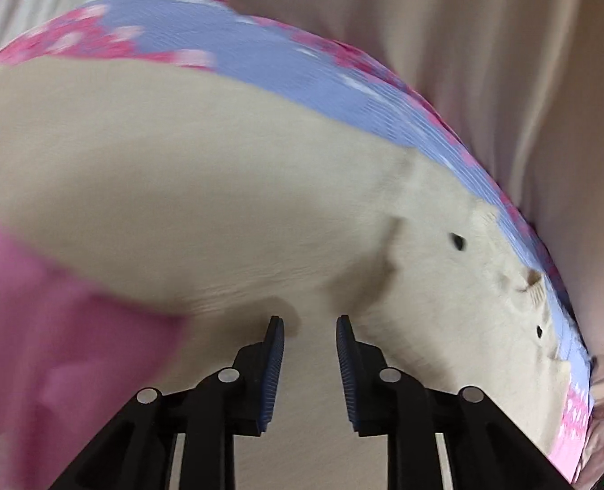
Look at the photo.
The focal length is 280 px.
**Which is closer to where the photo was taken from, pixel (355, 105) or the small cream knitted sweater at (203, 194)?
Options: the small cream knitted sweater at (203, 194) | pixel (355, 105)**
the small cream knitted sweater at (203, 194)

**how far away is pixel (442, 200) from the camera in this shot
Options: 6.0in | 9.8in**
9.8in

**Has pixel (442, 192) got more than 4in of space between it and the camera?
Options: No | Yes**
Yes

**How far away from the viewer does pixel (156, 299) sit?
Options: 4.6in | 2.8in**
4.6in

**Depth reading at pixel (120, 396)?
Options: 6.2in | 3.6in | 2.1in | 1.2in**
3.6in

